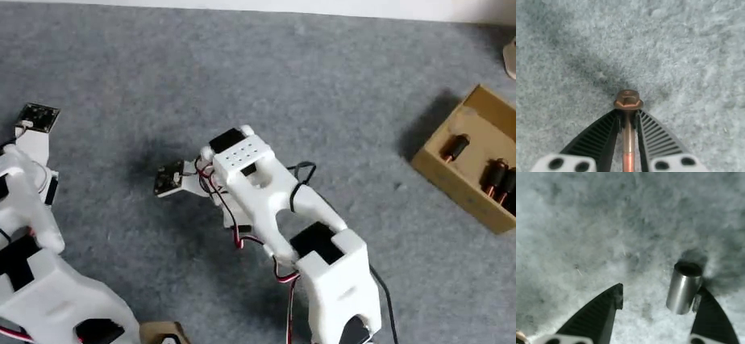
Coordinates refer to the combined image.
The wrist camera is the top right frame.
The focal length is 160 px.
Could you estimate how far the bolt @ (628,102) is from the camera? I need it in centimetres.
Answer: I'd say 11.2 cm.
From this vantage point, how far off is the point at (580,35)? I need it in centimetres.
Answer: It's about 12.2 cm away.
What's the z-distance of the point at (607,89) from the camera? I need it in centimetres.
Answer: About 12.8 cm.
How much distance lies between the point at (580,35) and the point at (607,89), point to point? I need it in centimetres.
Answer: Straight line: 4.6 cm.
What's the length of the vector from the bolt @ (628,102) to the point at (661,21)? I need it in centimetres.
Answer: Roughly 5.8 cm in a straight line.
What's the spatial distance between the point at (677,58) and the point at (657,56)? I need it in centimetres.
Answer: ~1.3 cm
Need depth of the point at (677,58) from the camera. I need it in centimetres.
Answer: Roughly 10.9 cm from the viewpoint.
